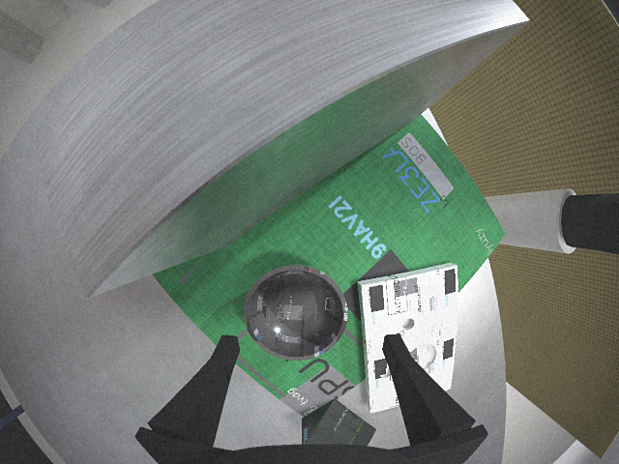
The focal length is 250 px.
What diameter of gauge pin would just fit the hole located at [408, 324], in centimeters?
approximately 1.2 cm

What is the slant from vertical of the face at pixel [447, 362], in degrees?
approximately 90 degrees

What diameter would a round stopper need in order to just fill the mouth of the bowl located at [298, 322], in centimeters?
approximately 7.5 cm

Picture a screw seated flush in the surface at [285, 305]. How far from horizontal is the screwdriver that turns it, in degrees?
approximately 90 degrees

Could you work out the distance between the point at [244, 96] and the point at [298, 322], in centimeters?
approximately 20.1 cm

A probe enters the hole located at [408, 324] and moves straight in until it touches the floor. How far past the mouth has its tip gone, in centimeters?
approximately 0.7 cm

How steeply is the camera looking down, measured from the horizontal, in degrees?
approximately 87 degrees

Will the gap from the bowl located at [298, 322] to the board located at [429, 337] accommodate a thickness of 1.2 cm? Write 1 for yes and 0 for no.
1

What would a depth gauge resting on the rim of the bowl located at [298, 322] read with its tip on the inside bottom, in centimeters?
approximately 3.1 cm

